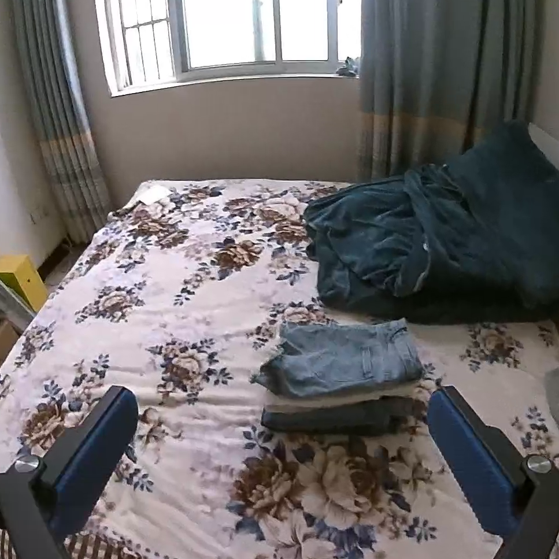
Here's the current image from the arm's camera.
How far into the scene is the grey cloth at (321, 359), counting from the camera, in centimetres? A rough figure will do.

79 cm.

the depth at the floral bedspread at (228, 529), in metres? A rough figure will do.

0.61 m.

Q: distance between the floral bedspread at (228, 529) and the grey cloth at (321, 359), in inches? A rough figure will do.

17 in.

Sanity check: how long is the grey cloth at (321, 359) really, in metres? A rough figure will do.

0.32 m.

